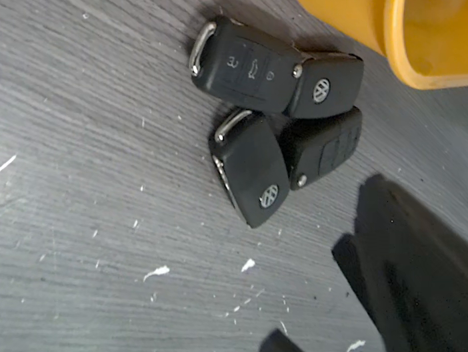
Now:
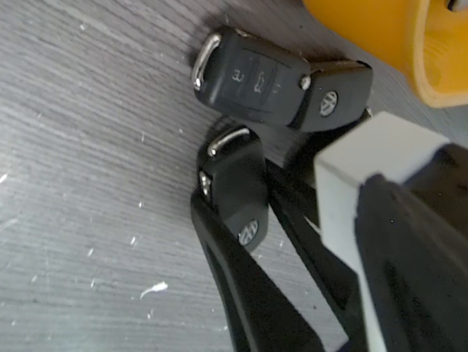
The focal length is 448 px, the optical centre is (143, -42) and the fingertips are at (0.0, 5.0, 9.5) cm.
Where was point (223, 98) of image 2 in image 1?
[219, 84]
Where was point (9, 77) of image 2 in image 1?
[17, 62]
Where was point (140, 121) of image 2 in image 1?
[140, 107]
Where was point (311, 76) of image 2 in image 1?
[302, 64]
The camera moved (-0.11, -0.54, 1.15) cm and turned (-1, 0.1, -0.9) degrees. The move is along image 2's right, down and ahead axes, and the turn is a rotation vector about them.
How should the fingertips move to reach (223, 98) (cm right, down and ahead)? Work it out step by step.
Match in image 1: (219, 84)
Lens distortion: small
Without the rotation = (219, 84) rotated by (1, -0.1, 0.9) degrees = (216, 77)
Shift in y = 77 - 98 = -21 px
Pixels from centre = 77 - (-42) = 119 px
Depth = (focal length * move down - pixels from centre * move ahead) / shift = (448 * (-0.54) - 119 * 1.15) / (-21) = (-241.92 - 136.85) / (-21) = -378.77 / (-21) = 18.0 cm
Right of the camera ~ 3.2 cm
Down from the camera ~ 5.3 cm
From the fingertips = (right, down, depth) - fingertips = (3.2, 5.3, 18.0) - (0.0, 5.0, 9.5) = (3.2, 0.3, 8.5) cm
Would the fingertips close on that exact spot? no
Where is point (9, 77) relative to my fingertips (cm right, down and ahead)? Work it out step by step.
Match in image 1: (17, 62)
Lens distortion: small
Without the rotation = (17, 62) rotated by (1, -0.1, 0.9) degrees = (15, 52)
Shift in y = 52 - 77 = -25 px
Pixels from centre = 52 - (-42) = 94 px
Depth = (focal length * move down - pixels from centre * move ahead) / shift = (448 * (-0.54) - 94 * 1.15) / (-25) = (-241.92 - 108.1) / (-25) = -350.02 / (-25) = 14.0 cm
Right of the camera ~ -4.2 cm
Down from the camera ~ 3.5 cm
From the fingertips = (right, down, depth) - fingertips = (-4.2, 3.5, 14.0) - (0.0, 5.0, 9.5) = (-4.2, -1.5, 4.5) cm
Would the fingertips close on that exact spot? no
